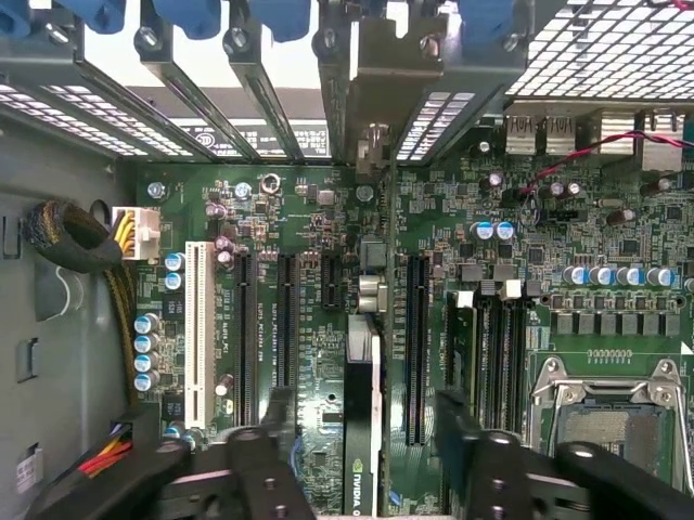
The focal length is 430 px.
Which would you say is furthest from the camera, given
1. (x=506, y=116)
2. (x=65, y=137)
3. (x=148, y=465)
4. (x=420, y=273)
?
(x=420, y=273)

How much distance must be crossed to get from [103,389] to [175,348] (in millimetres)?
34

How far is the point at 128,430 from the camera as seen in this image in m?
0.18

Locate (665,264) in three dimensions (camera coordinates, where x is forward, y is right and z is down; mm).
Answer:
(205, 155, 0)

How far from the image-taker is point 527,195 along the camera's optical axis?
18.5 centimetres

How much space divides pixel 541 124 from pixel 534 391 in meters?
0.13

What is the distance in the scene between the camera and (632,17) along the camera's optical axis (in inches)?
4.18

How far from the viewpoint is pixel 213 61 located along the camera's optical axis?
10.0 centimetres

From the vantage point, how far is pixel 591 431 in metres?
0.20

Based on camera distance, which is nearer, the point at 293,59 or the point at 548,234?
the point at 293,59

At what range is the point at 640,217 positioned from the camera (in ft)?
0.67

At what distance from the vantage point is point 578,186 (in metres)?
0.19

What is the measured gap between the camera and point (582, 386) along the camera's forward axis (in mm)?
204

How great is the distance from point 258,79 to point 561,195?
0.501ft

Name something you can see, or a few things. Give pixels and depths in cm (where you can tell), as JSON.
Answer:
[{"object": "gpu", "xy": [363, 374]}, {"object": "CPU socket", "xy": [614, 421], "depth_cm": 20.5}]

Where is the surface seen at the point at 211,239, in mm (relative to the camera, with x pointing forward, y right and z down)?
(204, -64, -12)

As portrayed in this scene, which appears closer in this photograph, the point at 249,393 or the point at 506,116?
the point at 506,116

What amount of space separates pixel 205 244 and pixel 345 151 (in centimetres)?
7.6
